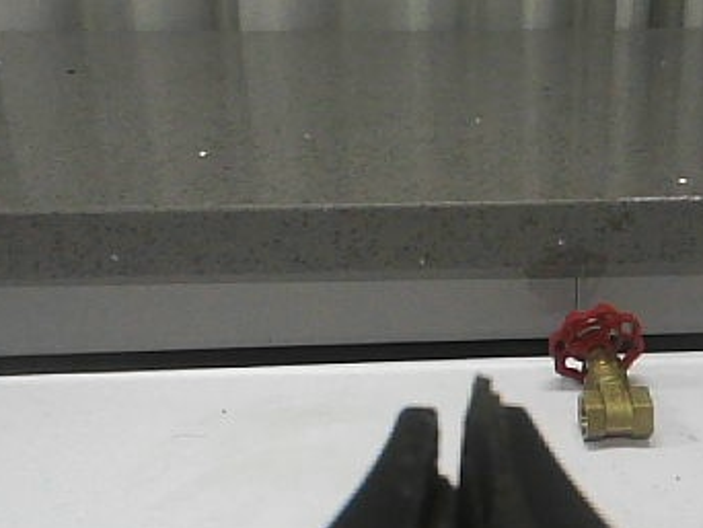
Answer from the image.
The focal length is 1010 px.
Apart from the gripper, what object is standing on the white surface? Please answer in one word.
Valve

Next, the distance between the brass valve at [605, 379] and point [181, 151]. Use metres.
0.320 m

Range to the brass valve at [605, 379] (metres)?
0.503 m

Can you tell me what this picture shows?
A brass valve with a red handwheel sits on a white surface in front of a speckled grey ledge, with dark gripper fingers at the bottom of the view.

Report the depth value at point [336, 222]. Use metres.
0.561 m

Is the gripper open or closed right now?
The gripper looks nearly closed, with only a narrow gap between its fingers.

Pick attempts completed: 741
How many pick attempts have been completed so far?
So far, 741 pick attempts have been completed.

